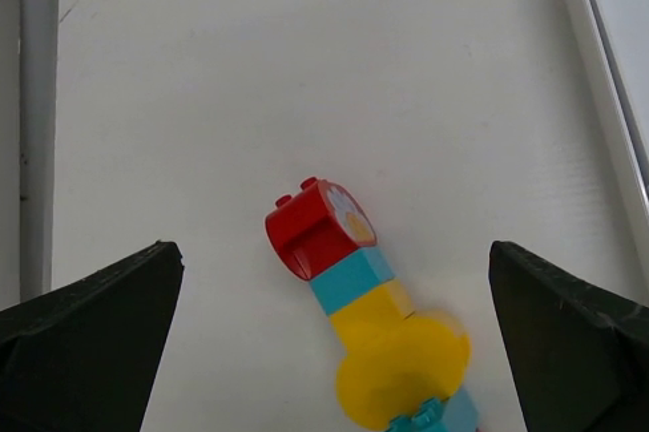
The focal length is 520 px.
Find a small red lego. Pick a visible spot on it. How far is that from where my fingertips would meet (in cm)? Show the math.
Where the fingertips would meet: pixel (330, 253), depth ≈ 14.9 cm
Small red lego: pixel (315, 227), depth ≈ 23.6 cm
Ahead = object depth − fingertip depth = 23.6 − 14.9 = 8.7 cm
Right of the fingertips ≈ -1.0 cm
Down from the fingertips ≈ -0.2 cm
Total distance = √(ahead² + right² + down²) = √(8.7² + (-1.0)² + (-0.2)²) = 8.8 cm
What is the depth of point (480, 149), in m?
0.273
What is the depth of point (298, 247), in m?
0.241
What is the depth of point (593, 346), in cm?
8.6
